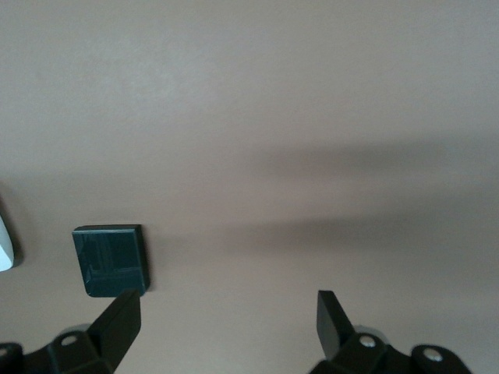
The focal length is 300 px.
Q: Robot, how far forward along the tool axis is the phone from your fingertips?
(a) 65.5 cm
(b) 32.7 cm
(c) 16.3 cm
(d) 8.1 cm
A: (c)
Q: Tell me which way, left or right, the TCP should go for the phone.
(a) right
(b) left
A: (b)
